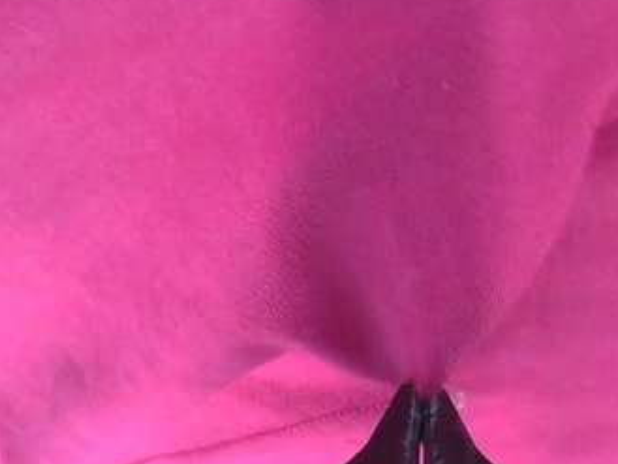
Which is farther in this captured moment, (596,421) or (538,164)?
(596,421)

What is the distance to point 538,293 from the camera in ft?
0.450

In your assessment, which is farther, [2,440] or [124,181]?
[2,440]

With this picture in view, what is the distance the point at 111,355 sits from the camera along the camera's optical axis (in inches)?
6.64

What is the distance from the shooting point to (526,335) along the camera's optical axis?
14.3 cm

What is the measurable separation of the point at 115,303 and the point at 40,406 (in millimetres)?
44

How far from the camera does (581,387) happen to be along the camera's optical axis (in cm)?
14.8

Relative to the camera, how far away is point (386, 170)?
13.0 cm

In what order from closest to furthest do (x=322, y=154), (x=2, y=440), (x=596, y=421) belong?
(x=322, y=154)
(x=596, y=421)
(x=2, y=440)

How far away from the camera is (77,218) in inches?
5.95

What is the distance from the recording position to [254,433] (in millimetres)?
176

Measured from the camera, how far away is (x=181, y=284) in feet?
0.504

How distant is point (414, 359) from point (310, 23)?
0.070 meters

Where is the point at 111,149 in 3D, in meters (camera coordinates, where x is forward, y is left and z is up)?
(0.141, 0.035, 0.014)

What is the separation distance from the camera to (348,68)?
122 mm

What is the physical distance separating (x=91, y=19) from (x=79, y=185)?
0.107ft

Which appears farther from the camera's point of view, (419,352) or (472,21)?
(419,352)

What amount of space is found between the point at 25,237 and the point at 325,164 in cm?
6.5

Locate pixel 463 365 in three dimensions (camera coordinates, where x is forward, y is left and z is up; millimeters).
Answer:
(151, -32, -28)

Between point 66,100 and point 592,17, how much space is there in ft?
0.291

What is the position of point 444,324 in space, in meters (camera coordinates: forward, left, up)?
(0.145, -0.027, -0.018)

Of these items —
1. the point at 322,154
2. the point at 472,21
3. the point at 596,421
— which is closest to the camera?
the point at 472,21
